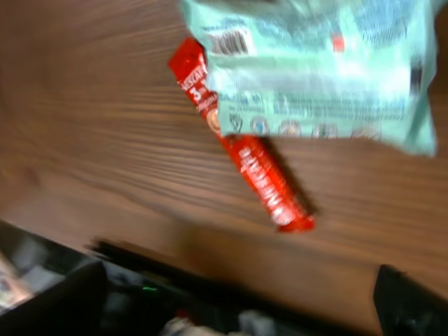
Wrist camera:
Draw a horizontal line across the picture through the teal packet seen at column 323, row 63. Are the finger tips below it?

Yes

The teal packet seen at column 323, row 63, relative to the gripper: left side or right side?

right

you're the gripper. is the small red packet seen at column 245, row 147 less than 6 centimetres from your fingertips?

No

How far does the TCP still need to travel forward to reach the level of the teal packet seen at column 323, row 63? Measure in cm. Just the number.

6.8

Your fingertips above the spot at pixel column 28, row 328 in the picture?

Yes

